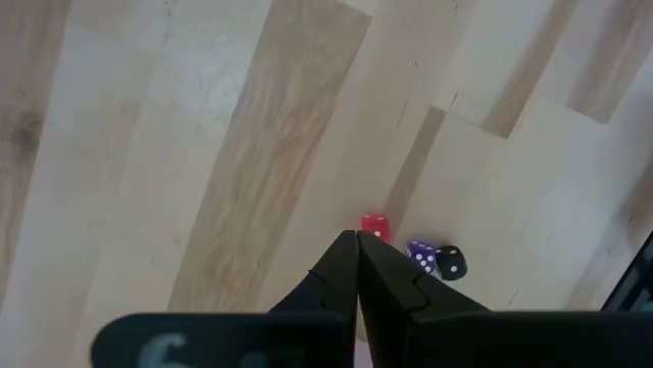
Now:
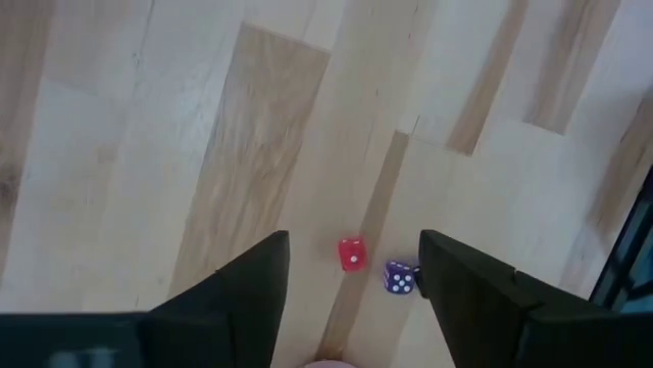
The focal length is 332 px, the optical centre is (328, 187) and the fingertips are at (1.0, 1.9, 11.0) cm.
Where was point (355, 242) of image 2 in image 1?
[379, 218]
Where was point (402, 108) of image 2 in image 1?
[439, 83]
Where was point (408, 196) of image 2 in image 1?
[437, 175]
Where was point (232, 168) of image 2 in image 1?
[258, 132]
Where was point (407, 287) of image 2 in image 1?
[428, 268]
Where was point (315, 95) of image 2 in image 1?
[351, 62]
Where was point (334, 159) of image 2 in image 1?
[364, 131]
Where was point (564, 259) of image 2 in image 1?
[589, 254]
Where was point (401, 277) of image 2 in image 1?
[423, 257]
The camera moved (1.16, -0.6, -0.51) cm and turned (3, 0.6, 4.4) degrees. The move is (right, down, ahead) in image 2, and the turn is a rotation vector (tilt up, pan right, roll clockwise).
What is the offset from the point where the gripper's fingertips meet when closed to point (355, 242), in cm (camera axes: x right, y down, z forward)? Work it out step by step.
Same point in image 1: (379, 218)
Lens distortion: small
Without the rotation = (379, 218) rotated by (-3, -0.6, -4.4) degrees = (379, 232)
Disparity in x = 379 - 355 = 24 px
Pixels from centre = 379 - 328 = 51 px
Depth = (focal length * move right - pixels from centre * move ahead) / disparity = (332 * 1.16 - 51 * (-0.51)) / 24 = (385.12 - (-26.01)) / 24 = 411.13 / 24 = 17.1 cm
Right of the camera = (x - centre x) * depth / focal length = (355 - 328) * 17.1 / 332 = 1.4 cm
Down from the camera = (y - centre y) * depth / focal length = (242 - 187) * 17.1 / 332 = 2.8 cm
Offset = (right, down, depth) - fingertips = (1.4, 2.8, 17.1) - (1.0, 1.9, 11.0) = (0.4, 0.9, 6.1) cm
Between the fingers? no
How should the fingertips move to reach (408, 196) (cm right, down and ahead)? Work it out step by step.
Same point in image 1: (437, 175)
Lens distortion: small
Without the rotation = (437, 175) rotated by (-3, -0.6, -4.4) degrees = (432, 184)
Disparity in x = 432 - 408 = 24 px
Pixels from centre = 432 - 328 = 104 px
Depth = (focal length * move right - pixels from centre * move ahead) / disparity = (332 * 1.16 - 104 * (-0.51)) / 24 = (385.12 - (-53.04)) / 24 = 438.16 / 24 = 18.3 cm
Right of the camera = (x - centre x) * depth / focal length = (408 - 328) * 18.3 / 332 = 4.4 cm
Down from the camera = (y - centre y) * depth / focal length = (196 - 187) * 18.3 / 332 = 0.5 cm
Offset = (right, down, depth) - fingertips = (4.4, 0.5, 18.3) - (1.0, 1.9, 11.0) = (3.4, -1.4, 7.3) cm
Between the fingers? no
